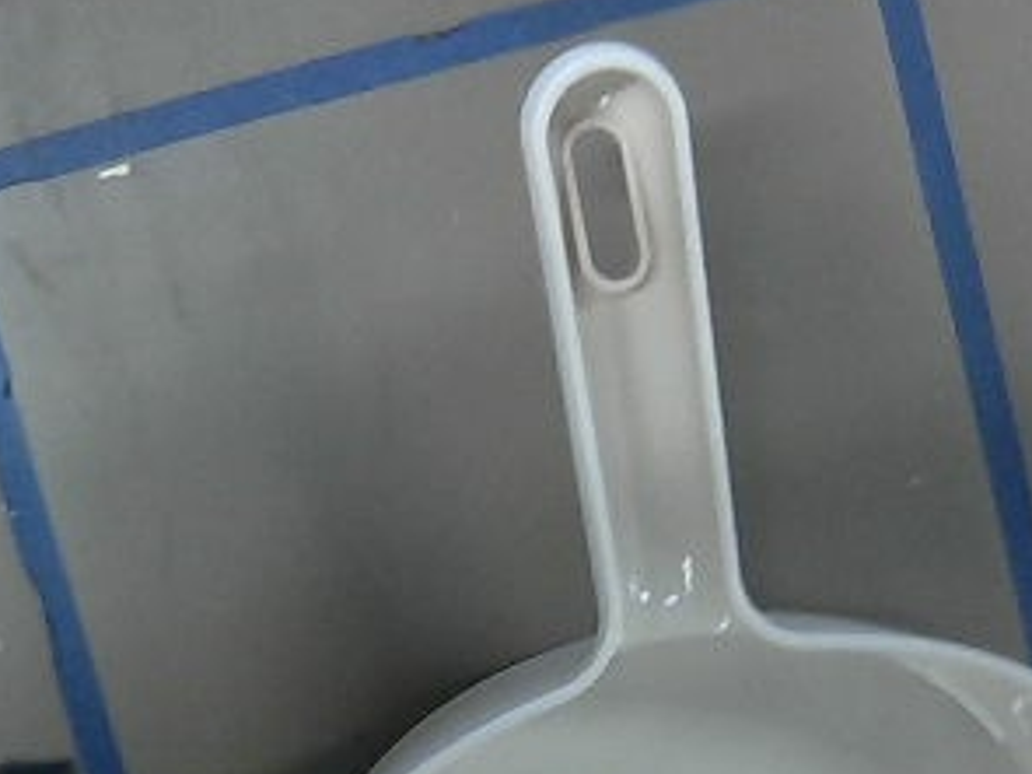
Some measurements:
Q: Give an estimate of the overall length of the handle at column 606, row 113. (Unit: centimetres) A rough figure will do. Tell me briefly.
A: At its longest, the handle at column 606, row 113 measures roughly 15cm.
